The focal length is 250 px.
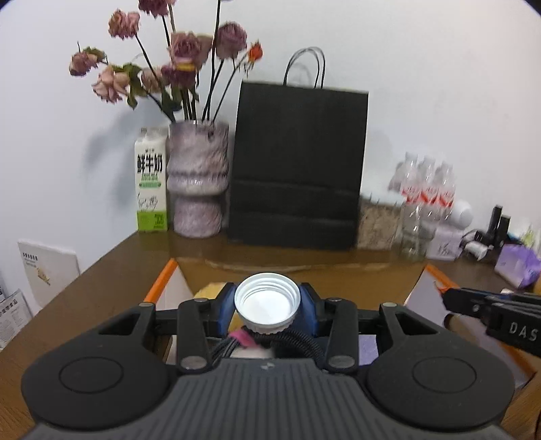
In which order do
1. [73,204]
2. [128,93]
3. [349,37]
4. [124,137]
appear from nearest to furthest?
[128,93], [349,37], [124,137], [73,204]

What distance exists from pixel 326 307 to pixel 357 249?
1.484 ft

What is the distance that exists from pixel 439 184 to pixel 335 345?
65.4 centimetres

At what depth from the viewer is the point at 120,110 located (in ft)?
1.795

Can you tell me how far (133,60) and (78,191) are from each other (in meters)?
0.425

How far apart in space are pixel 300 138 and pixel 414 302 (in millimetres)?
348

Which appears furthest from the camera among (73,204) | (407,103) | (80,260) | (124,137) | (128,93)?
(80,260)

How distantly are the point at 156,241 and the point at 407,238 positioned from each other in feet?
1.780

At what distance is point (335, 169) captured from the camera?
0.470 m

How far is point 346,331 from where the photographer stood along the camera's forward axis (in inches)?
3.00

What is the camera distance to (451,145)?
537 mm

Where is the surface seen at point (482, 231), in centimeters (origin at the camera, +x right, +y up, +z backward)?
(68.6, -1.4, -59.6)

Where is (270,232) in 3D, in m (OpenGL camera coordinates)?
(0.003, -0.011, -0.510)

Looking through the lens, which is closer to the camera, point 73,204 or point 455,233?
point 455,233

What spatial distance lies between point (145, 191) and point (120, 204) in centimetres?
19.1

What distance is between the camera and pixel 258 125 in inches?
18.00

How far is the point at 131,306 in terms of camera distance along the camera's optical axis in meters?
0.288

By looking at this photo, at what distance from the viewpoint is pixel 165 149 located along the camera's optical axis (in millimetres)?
493

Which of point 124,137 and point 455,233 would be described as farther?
point 124,137

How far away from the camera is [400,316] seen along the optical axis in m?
0.085

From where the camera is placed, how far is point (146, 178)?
50.0 centimetres

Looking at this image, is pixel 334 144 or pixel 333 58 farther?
pixel 333 58

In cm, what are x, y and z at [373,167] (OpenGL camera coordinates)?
(25.7, 14.7, -57.3)
